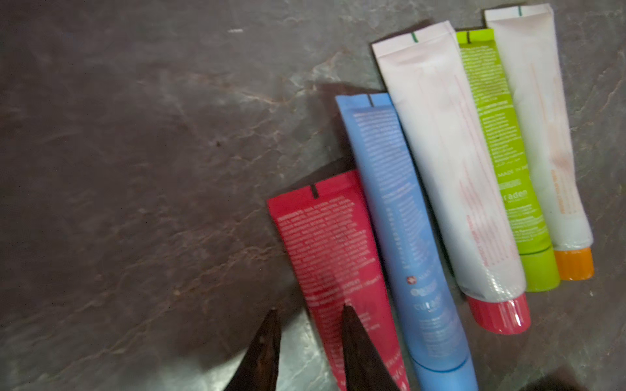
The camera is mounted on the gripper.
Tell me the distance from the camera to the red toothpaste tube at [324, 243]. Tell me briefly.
Around 97 millimetres.
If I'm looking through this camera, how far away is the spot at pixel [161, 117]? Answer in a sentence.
Its depth is about 88 millimetres.
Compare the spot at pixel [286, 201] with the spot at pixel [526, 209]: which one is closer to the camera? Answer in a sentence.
The spot at pixel [286, 201] is the nearer one.
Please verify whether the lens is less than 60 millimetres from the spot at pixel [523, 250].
no
